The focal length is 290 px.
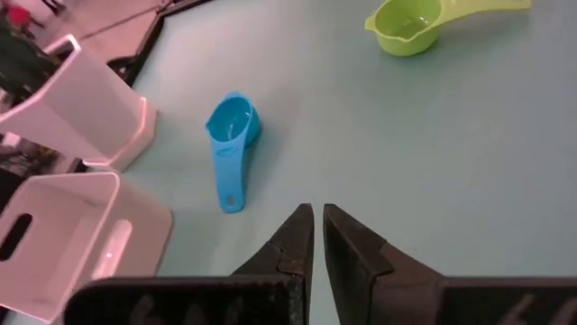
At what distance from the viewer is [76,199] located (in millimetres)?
383

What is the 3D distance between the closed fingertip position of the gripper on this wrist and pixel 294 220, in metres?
0.023

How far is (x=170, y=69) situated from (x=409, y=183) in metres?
0.445

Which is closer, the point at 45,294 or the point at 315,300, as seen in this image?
the point at 315,300

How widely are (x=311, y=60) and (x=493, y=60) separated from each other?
0.188m

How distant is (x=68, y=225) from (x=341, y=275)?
43.9cm

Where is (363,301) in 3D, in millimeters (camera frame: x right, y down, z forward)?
(15, 29, 62)

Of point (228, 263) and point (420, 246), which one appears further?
point (228, 263)

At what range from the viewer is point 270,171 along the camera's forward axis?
0.303 m

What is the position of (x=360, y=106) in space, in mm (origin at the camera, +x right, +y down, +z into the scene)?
(69, -59, 293)

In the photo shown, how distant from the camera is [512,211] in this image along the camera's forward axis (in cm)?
19.6

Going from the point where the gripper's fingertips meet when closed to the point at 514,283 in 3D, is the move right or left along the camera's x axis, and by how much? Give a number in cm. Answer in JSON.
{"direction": "right", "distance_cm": 1.7}

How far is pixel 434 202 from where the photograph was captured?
0.221 meters

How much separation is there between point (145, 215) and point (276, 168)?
0.139 m

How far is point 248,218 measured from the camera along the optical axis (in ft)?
0.943

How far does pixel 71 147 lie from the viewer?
37.9 centimetres

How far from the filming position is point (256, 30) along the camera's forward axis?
445mm

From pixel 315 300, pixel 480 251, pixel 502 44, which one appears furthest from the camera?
pixel 502 44

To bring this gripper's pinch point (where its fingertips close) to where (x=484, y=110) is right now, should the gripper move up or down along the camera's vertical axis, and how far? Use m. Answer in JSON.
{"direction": "up", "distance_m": 0.064}

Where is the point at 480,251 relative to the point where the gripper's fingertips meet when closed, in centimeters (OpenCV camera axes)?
(11.6, 3.8, 8.4)

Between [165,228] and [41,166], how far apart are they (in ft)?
9.725

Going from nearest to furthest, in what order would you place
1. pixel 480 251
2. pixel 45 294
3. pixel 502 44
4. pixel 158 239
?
pixel 480 251 < pixel 502 44 < pixel 158 239 < pixel 45 294

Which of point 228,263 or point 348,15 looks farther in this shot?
point 348,15

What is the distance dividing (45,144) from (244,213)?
28.9cm

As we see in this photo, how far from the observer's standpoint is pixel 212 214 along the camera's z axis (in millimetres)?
310

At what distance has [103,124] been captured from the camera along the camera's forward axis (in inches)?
14.64

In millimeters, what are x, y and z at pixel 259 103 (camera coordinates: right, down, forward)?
(-40, -77, 362)
